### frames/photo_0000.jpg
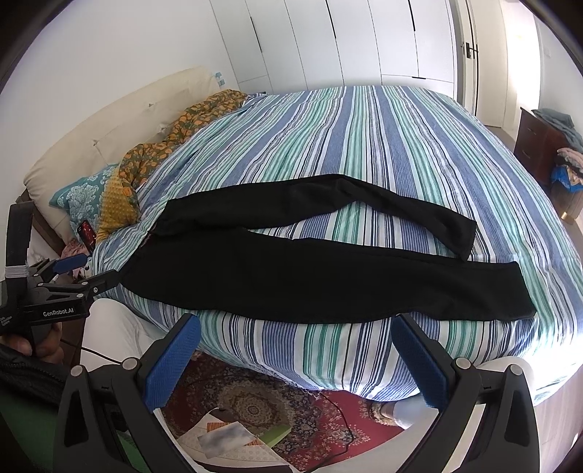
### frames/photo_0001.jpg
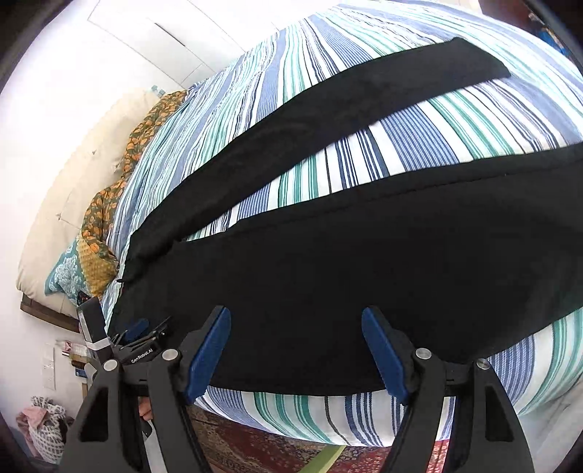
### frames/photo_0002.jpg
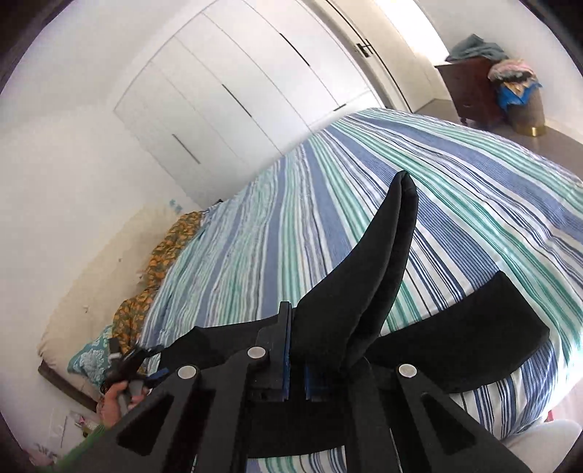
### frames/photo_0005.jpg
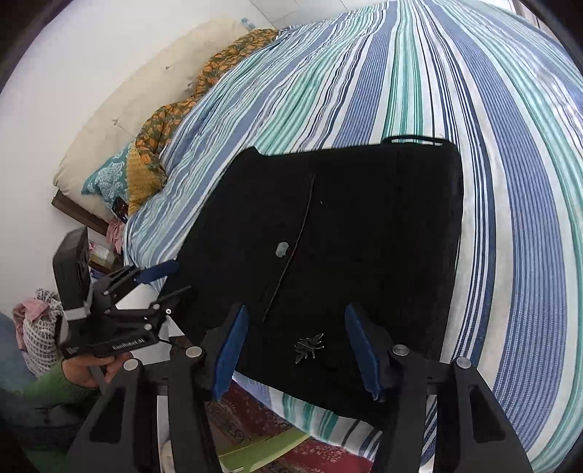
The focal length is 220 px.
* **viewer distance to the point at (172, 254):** 32.9 cm.
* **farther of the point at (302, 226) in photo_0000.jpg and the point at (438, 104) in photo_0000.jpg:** The point at (438, 104) in photo_0000.jpg.
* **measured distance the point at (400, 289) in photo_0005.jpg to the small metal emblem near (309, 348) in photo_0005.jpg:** 6.7 cm.
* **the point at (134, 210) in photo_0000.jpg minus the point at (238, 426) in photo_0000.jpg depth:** 42.7 cm.
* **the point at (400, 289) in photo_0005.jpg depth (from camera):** 11.9 cm.
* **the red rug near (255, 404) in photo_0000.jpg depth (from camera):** 66.1 cm.
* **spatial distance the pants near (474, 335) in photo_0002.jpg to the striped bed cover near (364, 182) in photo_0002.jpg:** 49.4 cm.
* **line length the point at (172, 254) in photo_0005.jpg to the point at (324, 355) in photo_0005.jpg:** 30.5 cm.
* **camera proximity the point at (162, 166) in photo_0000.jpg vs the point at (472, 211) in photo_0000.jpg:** The point at (472, 211) in photo_0000.jpg.
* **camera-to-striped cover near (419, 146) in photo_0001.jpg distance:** 17.2 cm.
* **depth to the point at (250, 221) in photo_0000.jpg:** 51.8 cm.
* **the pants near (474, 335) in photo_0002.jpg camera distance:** 19.0 cm.
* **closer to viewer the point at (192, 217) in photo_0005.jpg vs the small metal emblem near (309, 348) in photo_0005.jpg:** The small metal emblem near (309, 348) in photo_0005.jpg.
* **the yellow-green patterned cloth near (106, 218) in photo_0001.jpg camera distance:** 71.5 cm.
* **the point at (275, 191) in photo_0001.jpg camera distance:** 26.8 cm.
